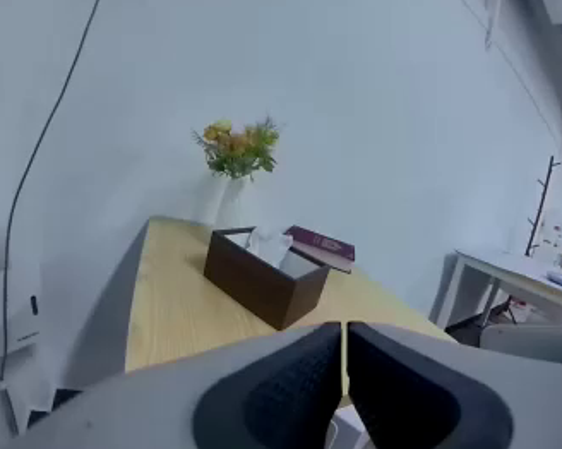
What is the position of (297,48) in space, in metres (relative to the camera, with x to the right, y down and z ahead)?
(0.031, -0.567, 0.733)

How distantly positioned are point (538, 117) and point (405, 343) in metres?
2.85

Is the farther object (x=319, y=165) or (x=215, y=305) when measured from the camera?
(x=319, y=165)

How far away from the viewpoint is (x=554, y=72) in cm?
148.5

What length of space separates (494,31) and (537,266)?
1.61m

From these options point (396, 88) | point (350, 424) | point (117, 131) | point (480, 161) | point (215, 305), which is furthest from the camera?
point (480, 161)

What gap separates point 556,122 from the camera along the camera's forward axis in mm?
1707

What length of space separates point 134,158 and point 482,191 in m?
1.82

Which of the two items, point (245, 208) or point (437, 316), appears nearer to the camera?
point (245, 208)

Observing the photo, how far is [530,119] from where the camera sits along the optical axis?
4.658 ft

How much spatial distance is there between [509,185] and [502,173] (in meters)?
0.20

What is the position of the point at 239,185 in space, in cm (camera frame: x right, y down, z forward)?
(-9.8, -8.8, 60.1)

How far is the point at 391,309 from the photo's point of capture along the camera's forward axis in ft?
1.88

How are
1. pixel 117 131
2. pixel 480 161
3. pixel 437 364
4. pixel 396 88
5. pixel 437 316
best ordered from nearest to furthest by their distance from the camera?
pixel 437 364, pixel 117 131, pixel 396 88, pixel 480 161, pixel 437 316

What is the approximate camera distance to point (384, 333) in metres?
0.09

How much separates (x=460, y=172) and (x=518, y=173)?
0.96 meters

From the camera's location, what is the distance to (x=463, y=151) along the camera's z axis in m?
1.16

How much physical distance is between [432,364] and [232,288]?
0.44 meters

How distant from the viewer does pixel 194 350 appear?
340mm

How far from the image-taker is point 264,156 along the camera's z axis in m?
0.60

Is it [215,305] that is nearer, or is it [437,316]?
[215,305]

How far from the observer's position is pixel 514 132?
1355 millimetres

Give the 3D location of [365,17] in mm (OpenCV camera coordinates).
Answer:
(287, -785, 764)
